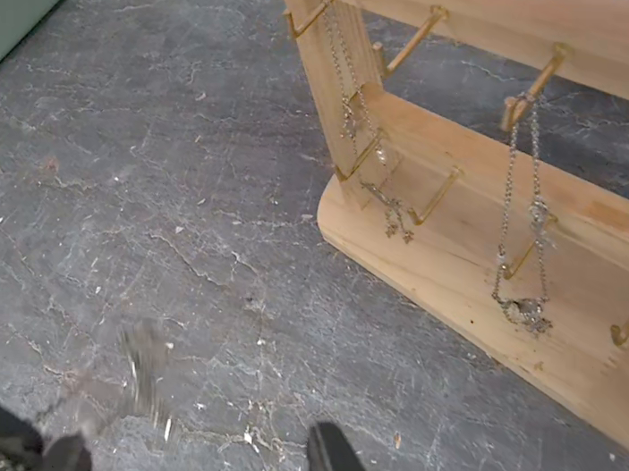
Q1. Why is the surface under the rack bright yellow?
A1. It isn't yellow; the surface is dark grey with a pale, marble-like pattern.

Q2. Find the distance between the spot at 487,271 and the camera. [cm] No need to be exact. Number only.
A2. 34

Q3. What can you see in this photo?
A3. I can see a light wooden rack with gold-coloured hooks, silvery chain necklaces, a grey marbled surface, a blurry silvery item, dark gripper tips and a bit of green in the corner.

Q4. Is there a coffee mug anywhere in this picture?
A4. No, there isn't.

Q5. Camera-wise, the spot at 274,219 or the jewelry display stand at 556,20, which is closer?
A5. jewelry display stand at 556,20

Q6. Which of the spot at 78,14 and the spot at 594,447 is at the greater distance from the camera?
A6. spot at 78,14

